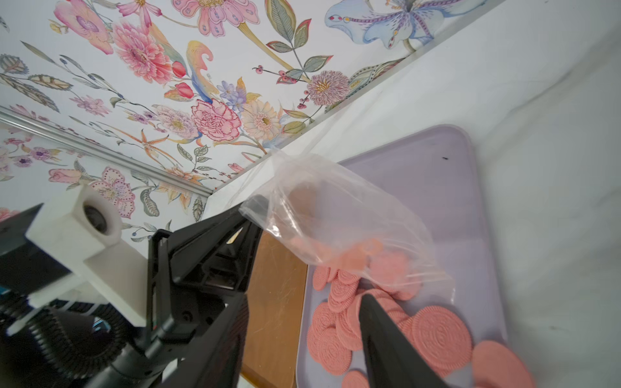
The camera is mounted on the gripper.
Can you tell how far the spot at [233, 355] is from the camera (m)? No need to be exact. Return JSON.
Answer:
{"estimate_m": 0.08}
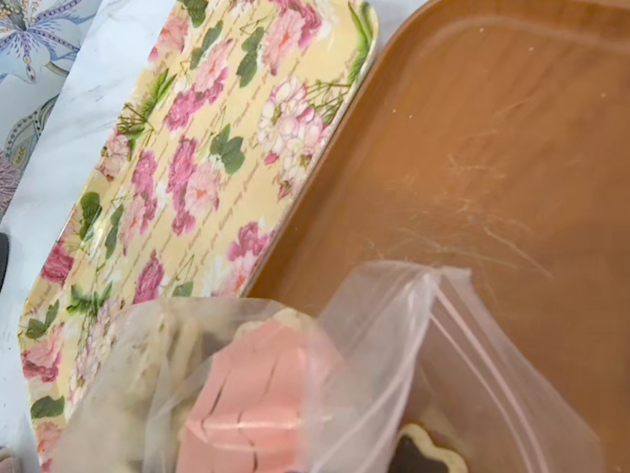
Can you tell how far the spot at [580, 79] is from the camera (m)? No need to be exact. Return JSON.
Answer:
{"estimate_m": 0.15}
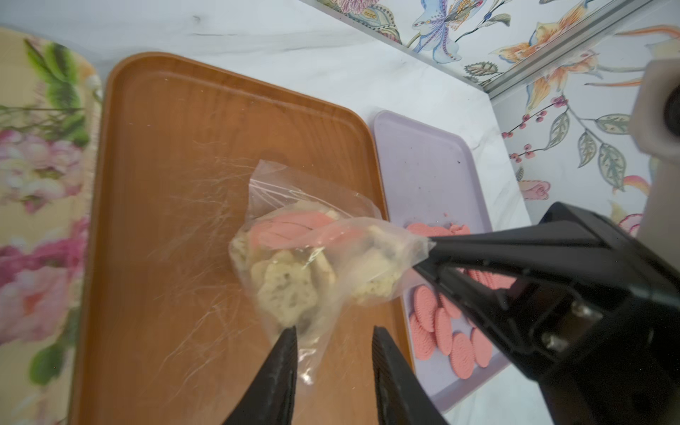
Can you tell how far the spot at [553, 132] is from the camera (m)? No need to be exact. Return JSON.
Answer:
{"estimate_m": 0.53}
